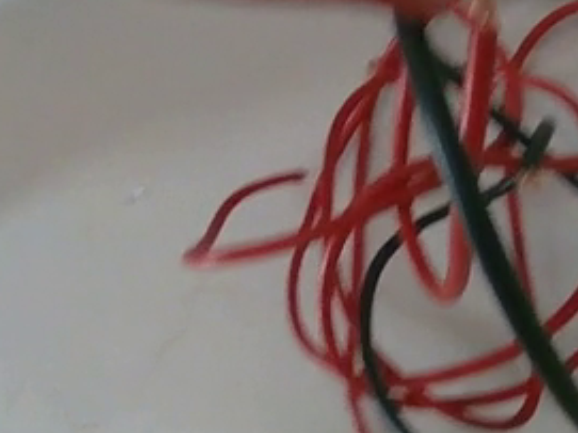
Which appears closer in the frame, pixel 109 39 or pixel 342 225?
pixel 342 225

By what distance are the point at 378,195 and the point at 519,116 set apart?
0.143 ft

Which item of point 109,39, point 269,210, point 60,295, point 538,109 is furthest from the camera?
point 109,39

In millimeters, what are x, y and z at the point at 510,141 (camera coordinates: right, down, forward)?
(59, -20, 223)

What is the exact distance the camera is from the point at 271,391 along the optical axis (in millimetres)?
233

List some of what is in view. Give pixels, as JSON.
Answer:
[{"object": "cables", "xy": [474, 214]}]

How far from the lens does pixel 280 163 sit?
0.830ft

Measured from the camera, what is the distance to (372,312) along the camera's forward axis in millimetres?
228

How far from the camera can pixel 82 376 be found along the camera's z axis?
26.0 cm

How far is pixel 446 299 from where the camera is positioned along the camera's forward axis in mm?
217

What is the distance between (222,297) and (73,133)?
86mm

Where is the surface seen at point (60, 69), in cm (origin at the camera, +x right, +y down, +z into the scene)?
(-8.2, -5.3, 30.0)

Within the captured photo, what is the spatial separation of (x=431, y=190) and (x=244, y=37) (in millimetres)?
84

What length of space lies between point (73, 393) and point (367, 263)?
0.102 meters

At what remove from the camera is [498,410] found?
208mm

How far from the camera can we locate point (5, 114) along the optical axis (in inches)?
12.02

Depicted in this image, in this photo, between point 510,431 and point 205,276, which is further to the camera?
point 205,276

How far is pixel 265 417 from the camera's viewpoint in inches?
9.14
